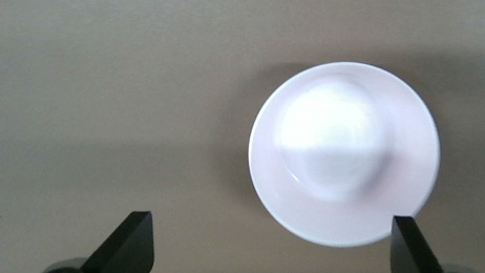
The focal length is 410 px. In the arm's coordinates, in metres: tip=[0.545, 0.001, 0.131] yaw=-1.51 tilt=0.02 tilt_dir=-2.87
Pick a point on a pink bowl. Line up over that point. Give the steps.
Pink bowl: at (344, 153)
Going straight down, the gripper lands at: (283, 153)
Gap right in the picture ≈ 0.045 m
Gap up in the picture ≈ -0.003 m
Picture right, in the arm's axes = (cos(yaw), sin(yaw)) = (cos(-1.51), sin(-1.51)) = (0.061, -0.998)
Picture up, in the arm's axes = (-sin(yaw), cos(yaw)) = (0.998, 0.061)
Move = gap right * picture right + gap up * picture up = 0.045 * (0.061, -0.998) + (-0.003) * (0.998, 0.061) = (0.000, -0.045) m
Goal = tip + move = (0.545, 0.001) + (0.000, -0.045) = (0.545, -0.044) m
Distance to move = sqrt(0.000^2 + (-0.045)^2) = 0.045 m
Lined up before the move (within 0.02 m)? 0.045 >= 0.02, so no
